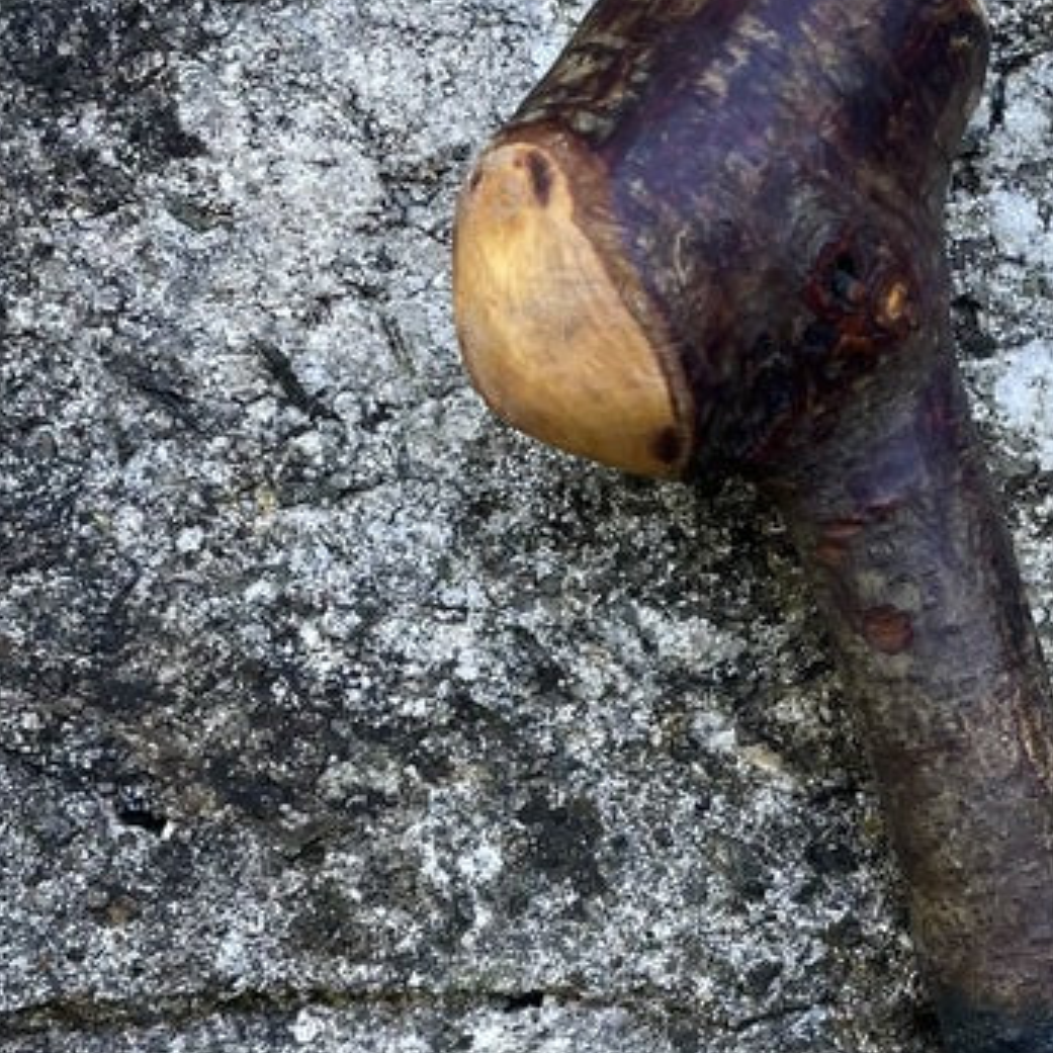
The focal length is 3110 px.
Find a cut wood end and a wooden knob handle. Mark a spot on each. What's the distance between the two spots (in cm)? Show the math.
Cut wood end: pixel (556, 320), depth ~ 43.2 cm
Wooden knob handle: pixel (729, 180), depth ~ 43.7 cm
Gap in the image plane ~ 3.1 cm
Depth gap = 43.7 - 43.2 = 0.5 cm
Total distance = sqrt(gap in the image plane**2 + depth gap**2) = sqrt(3.1**2 + 0.5**2) = 3.1 cm
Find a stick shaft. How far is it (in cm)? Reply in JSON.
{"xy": [1030, 1051], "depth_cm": 47.5}
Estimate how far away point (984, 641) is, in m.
0.473
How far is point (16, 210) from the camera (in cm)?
50.2
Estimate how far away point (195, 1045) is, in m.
0.499
